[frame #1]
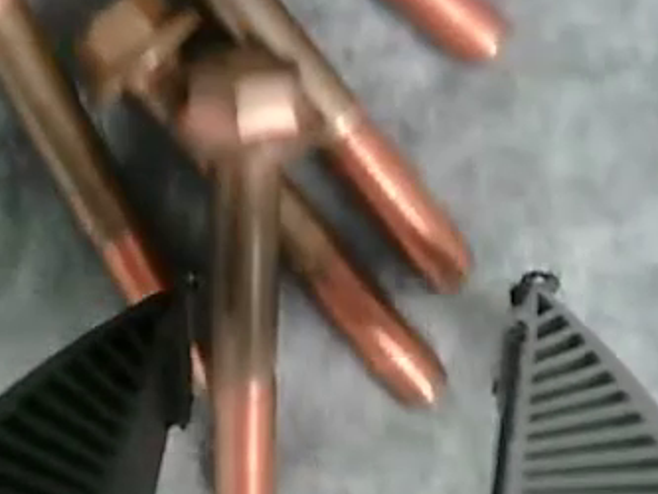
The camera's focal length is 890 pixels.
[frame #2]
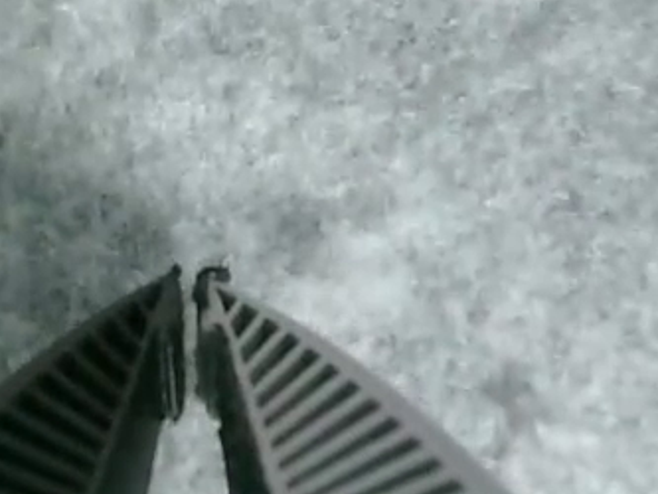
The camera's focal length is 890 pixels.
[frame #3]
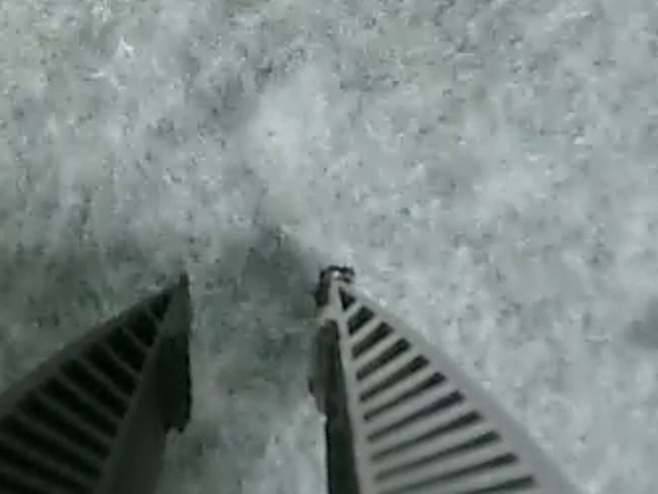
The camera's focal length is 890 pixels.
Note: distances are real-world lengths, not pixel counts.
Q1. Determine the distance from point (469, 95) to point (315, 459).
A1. 0.058 meters.

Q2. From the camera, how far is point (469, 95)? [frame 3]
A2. 0.132 meters.

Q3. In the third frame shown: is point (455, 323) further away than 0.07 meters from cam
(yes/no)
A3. Yes.

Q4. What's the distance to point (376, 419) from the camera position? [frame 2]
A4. 0.099 meters.

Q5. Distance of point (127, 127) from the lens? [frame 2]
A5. 0.130 meters.

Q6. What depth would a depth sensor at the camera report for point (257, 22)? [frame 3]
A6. 0.133 meters.

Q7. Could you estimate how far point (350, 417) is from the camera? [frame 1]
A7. 0.148 meters.

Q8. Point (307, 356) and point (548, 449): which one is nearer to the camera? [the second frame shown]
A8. Point (307, 356).

